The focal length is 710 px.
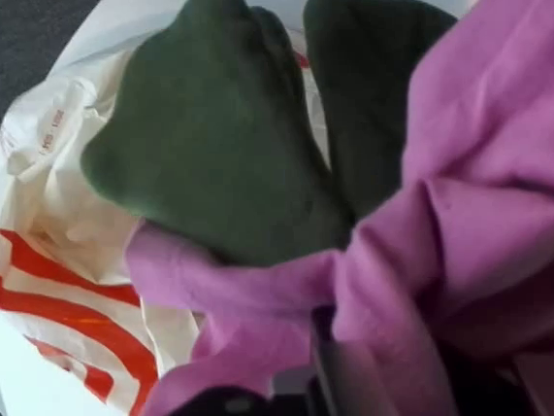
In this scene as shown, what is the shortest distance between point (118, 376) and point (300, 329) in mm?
402

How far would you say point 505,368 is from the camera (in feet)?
0.455

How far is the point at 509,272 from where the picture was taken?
0.129 m

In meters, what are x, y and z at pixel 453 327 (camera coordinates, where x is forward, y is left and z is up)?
(0.140, -0.034, -0.023)

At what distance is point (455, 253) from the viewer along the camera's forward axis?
131 millimetres

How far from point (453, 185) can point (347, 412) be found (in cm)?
5.1

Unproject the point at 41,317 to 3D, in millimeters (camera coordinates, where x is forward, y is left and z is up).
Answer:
(491, 167, -77)

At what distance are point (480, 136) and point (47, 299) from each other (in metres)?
0.427

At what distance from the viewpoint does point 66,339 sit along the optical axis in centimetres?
50.0

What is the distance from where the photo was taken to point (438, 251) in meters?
0.134

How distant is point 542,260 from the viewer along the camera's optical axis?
130mm

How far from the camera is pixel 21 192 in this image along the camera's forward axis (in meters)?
0.484

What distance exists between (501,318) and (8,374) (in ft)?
2.219

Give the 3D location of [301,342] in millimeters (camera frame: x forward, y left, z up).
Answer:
(152, -5, -29)

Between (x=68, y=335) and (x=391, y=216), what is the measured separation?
411 millimetres

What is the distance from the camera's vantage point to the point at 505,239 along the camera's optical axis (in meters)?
0.126

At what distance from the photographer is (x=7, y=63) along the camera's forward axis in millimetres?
1436

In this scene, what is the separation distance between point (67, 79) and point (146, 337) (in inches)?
7.31
